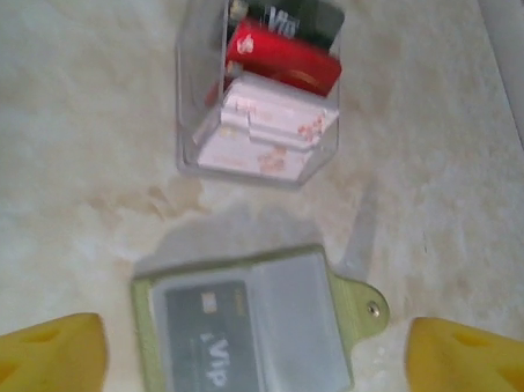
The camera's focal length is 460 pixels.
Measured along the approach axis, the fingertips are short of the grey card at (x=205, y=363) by 11.3 centimeters.
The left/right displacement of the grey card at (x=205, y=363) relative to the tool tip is 2.8 centimeters to the left.
